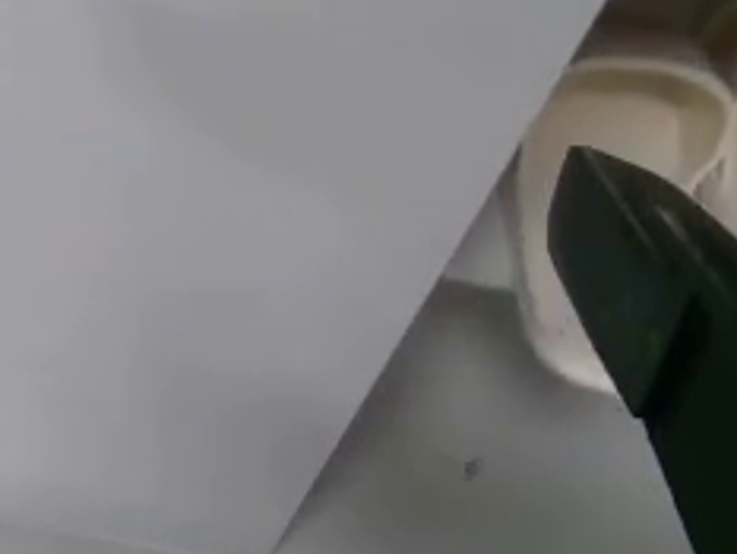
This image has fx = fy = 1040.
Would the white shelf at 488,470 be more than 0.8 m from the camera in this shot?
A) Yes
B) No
B) No

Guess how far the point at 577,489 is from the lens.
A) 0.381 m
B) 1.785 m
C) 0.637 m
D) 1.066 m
C) 0.637 m

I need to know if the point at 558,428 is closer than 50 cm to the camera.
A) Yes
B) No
B) No

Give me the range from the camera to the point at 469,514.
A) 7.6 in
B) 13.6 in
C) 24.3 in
C) 24.3 in

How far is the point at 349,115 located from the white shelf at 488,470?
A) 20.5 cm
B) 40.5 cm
B) 40.5 cm

